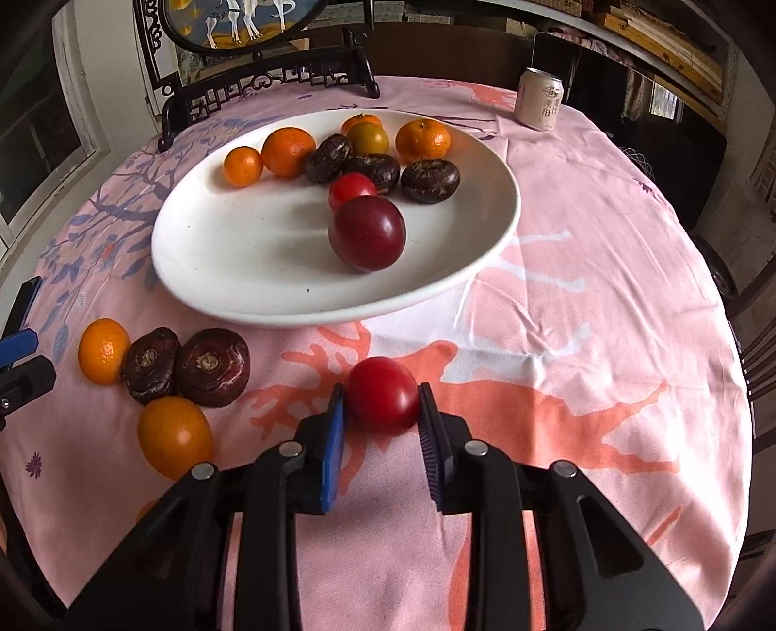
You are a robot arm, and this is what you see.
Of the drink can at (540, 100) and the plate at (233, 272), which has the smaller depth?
The plate
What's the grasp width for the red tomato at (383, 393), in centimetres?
2.7 centimetres
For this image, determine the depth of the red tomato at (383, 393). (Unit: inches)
4.1 inches
